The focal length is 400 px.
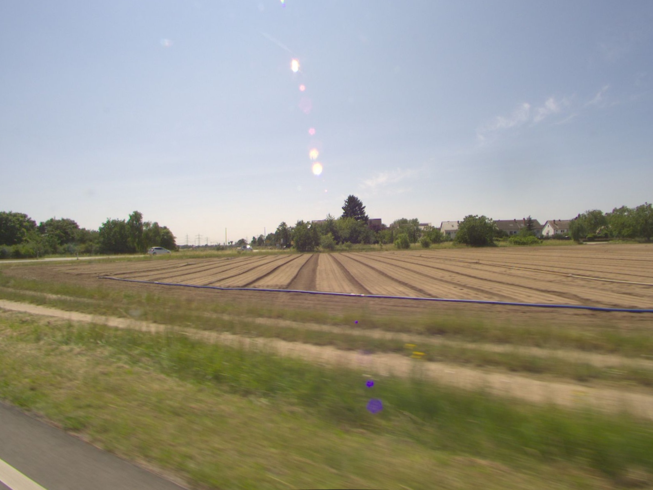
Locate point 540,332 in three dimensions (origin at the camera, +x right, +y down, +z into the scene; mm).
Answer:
(3643, 1432, 6697)

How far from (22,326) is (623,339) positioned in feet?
37.7

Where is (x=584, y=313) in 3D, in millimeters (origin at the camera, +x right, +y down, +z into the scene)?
(6131, 1561, 9330)

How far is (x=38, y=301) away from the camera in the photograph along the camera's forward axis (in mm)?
13214

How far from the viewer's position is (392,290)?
1491 cm

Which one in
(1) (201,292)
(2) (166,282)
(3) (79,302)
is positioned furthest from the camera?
(2) (166,282)

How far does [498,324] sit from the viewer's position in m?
7.34

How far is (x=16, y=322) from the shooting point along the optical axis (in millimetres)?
9313

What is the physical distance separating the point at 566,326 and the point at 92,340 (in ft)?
28.8

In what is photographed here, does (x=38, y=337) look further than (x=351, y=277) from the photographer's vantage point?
No

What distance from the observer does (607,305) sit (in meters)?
10.7

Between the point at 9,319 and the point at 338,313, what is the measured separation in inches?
323

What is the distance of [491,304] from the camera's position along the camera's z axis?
11009 mm

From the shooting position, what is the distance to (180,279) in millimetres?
22274

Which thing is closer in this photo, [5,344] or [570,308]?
[5,344]

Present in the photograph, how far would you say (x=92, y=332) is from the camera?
23.4ft

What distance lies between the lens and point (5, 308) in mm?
11785

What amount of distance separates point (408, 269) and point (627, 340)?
2031cm

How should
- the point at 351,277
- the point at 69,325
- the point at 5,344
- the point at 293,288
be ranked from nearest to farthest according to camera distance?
the point at 5,344
the point at 69,325
the point at 293,288
the point at 351,277

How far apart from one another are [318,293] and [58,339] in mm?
8367

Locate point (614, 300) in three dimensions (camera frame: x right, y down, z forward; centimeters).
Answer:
(811, 150, 1105)

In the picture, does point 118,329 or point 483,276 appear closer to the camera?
point 118,329

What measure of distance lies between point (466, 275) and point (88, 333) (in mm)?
18464
